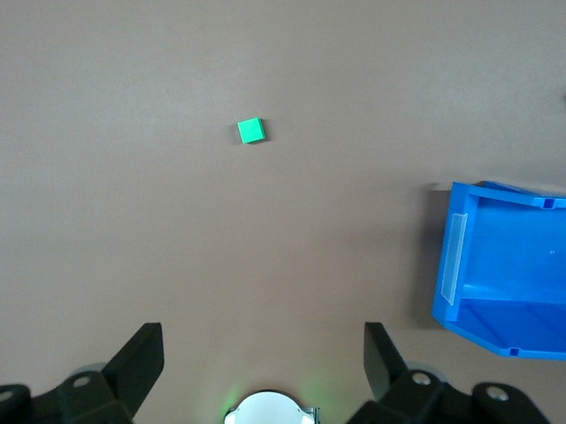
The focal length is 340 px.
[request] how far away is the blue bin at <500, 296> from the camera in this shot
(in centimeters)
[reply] About 62.6 centimeters
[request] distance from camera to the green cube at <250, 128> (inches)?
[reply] About 21.8 inches
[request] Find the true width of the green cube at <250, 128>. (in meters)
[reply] About 0.038 meters
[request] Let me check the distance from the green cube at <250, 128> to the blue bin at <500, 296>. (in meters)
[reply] About 0.542 meters
